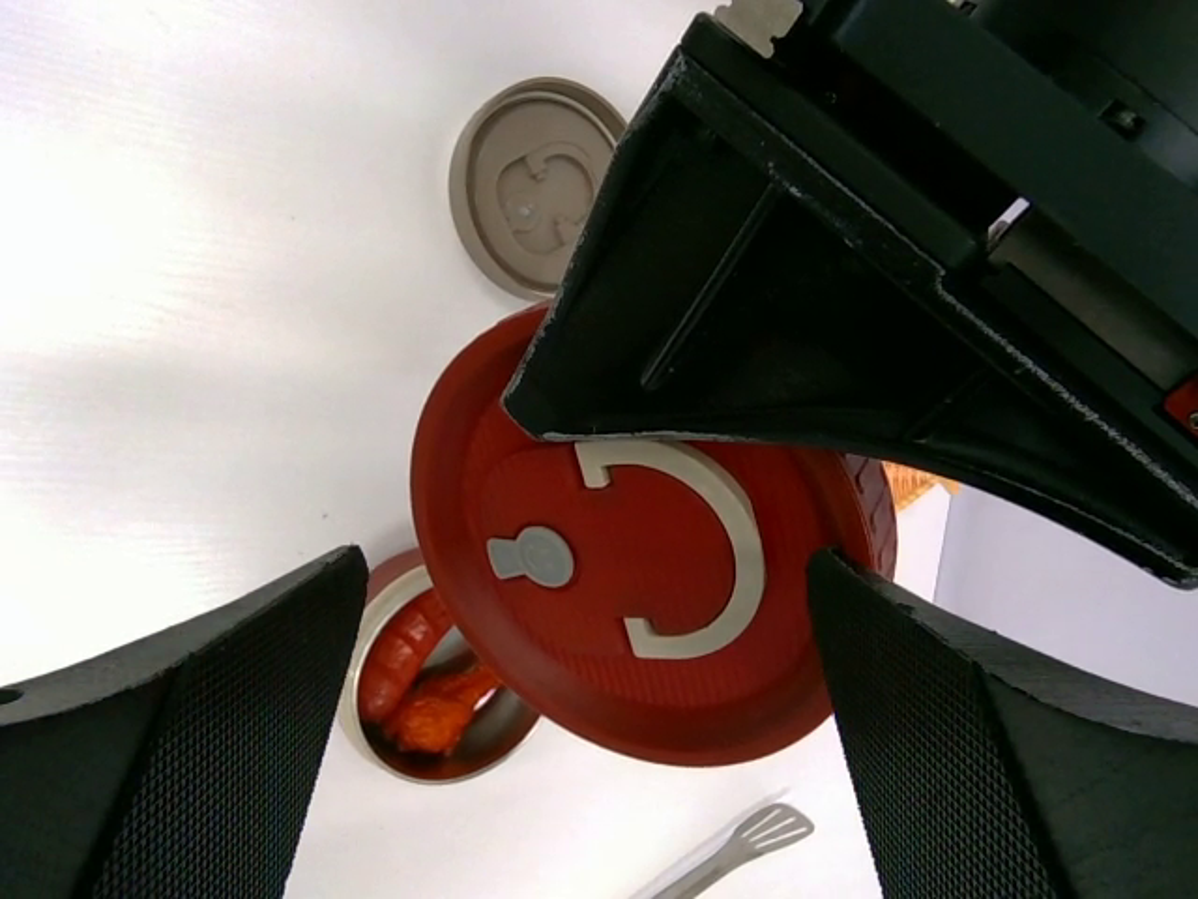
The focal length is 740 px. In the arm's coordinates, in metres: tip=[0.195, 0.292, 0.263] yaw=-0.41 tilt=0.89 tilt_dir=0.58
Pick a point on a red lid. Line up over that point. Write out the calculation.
Red lid: pixel (622, 575)
Spot straight below the gripper: (487, 514)
Offset right in the picture ≈ 0.019 m
Offset up in the picture ≈ -0.010 m
Picture right, in the arm's axes = (cos(yaw), sin(yaw)) = (cos(-0.41), sin(-0.41)) = (0.917, -0.399)
Picture up, in the arm's axes = (-sin(yaw), cos(yaw)) = (0.399, 0.917)
Move = offset right × picture right + offset up × picture up = 0.019 × (0.917, -0.399) + (-0.010) × (0.399, 0.917) = (0.013, -0.017) m
New position = tip + move = (0.195, 0.292) + (0.013, -0.017) = (0.208, 0.275) m
Length of the move = √(0.013² + (-0.017)²) = 0.021 m
Already lined up (within 0.02 m)? 0.021 ≥ 0.02, so no
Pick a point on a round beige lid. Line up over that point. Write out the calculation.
Round beige lid: pixel (534, 150)
Spot straight below the gripper: (487, 514)
Offset right in the picture ≈ 0.127 m
Offset up in the picture ≈ 0.142 m
Picture right, in the arm's axes = (cos(yaw), sin(yaw)) = (cos(-0.41), sin(-0.41)) = (0.917, -0.399)
Picture up, in the arm's axes = (-sin(yaw), cos(yaw)) = (0.399, 0.917)
Move = offset right × picture right + offset up × picture up = 0.127 × (0.917, -0.399) + 0.142 × (0.399, 0.917) = (0.173, 0.080) m
New position = tip + move = (0.195, 0.292) + (0.173, 0.080) = (0.368, 0.372) m
Length of the move = √(0.173² + 0.080²) = 0.191 m
Already lined up (within 0.02 m)? 0.191 ≥ 0.02, so no
